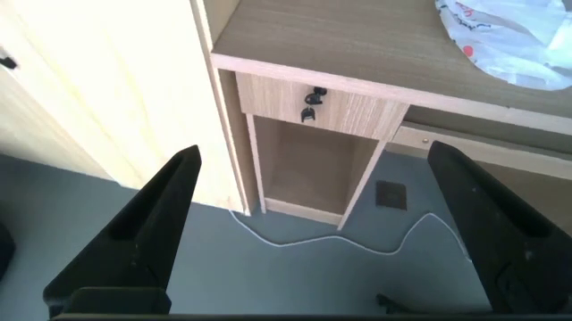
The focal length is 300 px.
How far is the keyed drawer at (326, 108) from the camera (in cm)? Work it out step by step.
Physical size: about 28.3 cm
Edge pixels: (240, 92), (399, 122)
Apparent size = sqrt((399 - 240)^2 + (122 - 92)^2) = 162 px
Distance = focal length * physical size / apparent size = 300 * 28.3 / 162 = 52.4 cm
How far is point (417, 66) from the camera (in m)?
0.449
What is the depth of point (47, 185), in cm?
112.3
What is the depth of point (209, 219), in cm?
106.1
